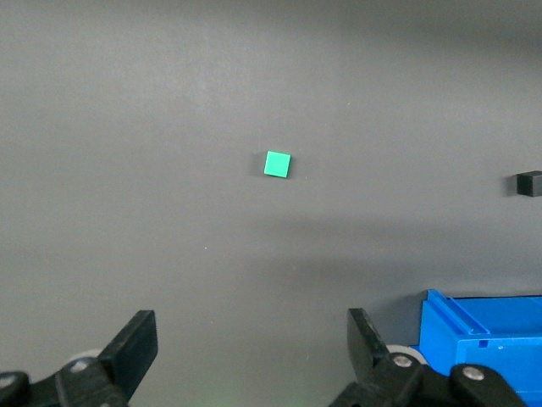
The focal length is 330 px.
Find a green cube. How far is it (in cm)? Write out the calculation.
Pixel: (277, 163)
Opposite edges: (266, 162), (288, 166)
Size in pixels = √((288 − 266)² + (166 − 162)²) = 22 px
True size ≈ 3.5 cm
Depth = focal length × true size / size in pixels = 330 × 3.5 / 22 = 52.5 cm
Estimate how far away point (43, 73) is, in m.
0.510
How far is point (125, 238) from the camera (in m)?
0.569
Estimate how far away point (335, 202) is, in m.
0.559
